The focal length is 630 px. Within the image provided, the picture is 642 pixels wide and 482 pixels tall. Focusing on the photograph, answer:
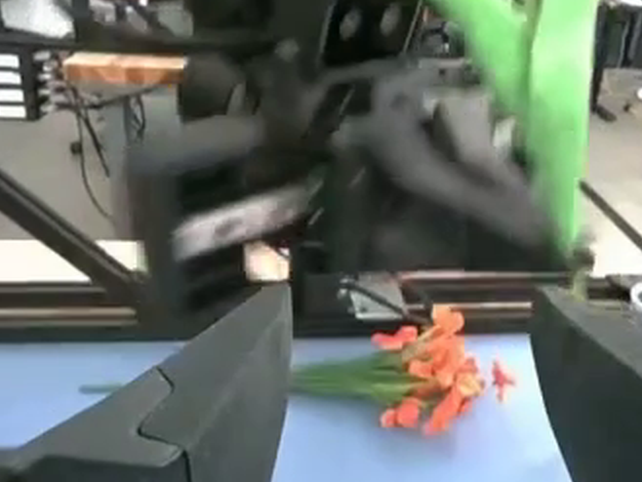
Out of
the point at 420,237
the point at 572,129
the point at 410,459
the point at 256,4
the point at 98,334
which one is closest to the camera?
the point at 572,129

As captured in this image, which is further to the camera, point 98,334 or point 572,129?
point 98,334

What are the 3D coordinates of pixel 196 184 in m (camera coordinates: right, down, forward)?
(-0.034, -0.016, 0.180)

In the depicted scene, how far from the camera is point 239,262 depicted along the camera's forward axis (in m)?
0.201

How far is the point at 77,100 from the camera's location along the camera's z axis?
162.0cm

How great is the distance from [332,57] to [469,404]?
0.383 meters

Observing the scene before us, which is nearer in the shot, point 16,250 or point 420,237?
point 420,237

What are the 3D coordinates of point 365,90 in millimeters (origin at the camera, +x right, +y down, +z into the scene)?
(16, -52, 217)

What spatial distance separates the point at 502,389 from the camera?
1.725ft

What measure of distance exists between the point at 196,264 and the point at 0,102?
166.1 cm

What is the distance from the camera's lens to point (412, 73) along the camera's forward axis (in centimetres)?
22.5

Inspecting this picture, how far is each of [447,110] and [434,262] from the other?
5.2 cm

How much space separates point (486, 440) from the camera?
488mm

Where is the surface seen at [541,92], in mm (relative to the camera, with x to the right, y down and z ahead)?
(58, -39, 160)

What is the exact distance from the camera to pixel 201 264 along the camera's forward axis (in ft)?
0.626

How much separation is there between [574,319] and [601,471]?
20 mm

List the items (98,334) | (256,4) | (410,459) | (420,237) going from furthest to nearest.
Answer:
(98,334)
(410,459)
(256,4)
(420,237)

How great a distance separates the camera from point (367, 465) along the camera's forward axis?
465 mm

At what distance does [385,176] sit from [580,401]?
0.115 m

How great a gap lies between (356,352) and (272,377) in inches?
19.47

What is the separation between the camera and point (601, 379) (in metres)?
0.081

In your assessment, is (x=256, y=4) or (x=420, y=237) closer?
(x=420, y=237)

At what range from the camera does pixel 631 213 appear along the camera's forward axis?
9.354 ft
